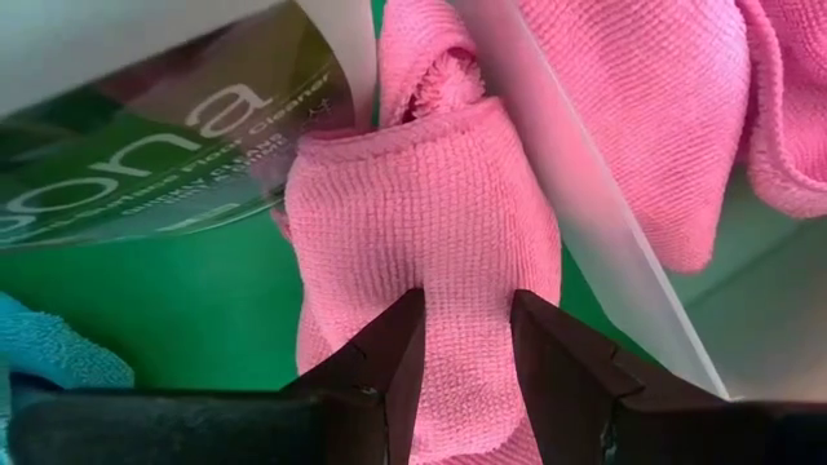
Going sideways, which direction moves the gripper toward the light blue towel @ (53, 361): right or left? left
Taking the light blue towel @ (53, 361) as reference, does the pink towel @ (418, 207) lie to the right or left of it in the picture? right
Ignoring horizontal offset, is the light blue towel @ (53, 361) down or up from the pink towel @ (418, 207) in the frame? down
